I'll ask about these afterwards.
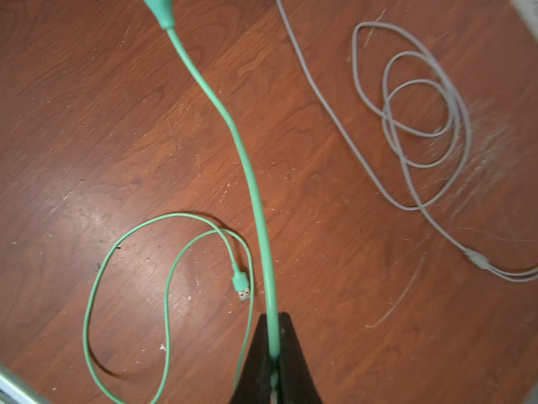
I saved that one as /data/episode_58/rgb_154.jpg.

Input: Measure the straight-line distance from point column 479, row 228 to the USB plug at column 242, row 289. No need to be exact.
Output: That's roughly 32 cm.
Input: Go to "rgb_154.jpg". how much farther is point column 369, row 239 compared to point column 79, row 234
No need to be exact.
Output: by 4 cm
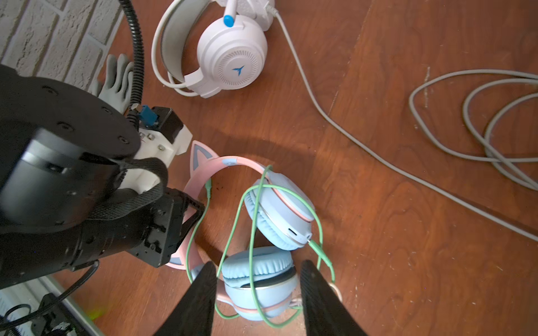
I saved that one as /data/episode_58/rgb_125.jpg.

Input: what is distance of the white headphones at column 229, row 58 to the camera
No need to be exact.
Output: Roughly 25 cm.
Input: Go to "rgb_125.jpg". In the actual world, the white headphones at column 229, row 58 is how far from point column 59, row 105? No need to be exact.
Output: approx 19 cm
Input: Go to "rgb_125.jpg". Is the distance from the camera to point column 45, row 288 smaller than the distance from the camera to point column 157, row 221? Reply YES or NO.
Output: NO.
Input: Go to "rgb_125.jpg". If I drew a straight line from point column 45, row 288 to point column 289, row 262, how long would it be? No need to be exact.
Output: Just about 52 cm.
